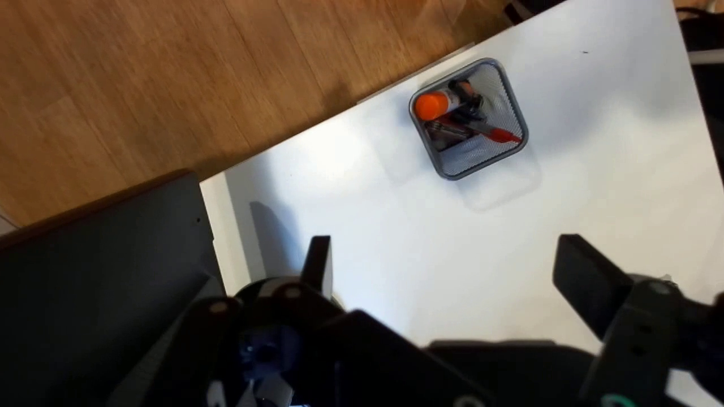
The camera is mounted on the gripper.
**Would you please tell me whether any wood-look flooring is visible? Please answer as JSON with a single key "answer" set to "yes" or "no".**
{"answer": "yes"}

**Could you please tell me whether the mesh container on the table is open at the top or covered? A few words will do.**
Open at the top

**The spot at (x=561, y=230) and the spot at (x=153, y=156): which is further from the camera?**
It's the spot at (x=153, y=156).

**I'm trying to tell which is farther from the camera, the spot at (x=117, y=308) or the orange-capped glue stick located at (x=432, y=105).**
The farther one is the orange-capped glue stick located at (x=432, y=105).

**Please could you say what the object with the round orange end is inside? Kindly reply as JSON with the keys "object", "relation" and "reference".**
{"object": "object with round orange end", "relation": "in", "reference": "mesh container"}

**Work out how far the spot at (x=575, y=269) is from the camera's viewpoint.**
About 14.5 cm.

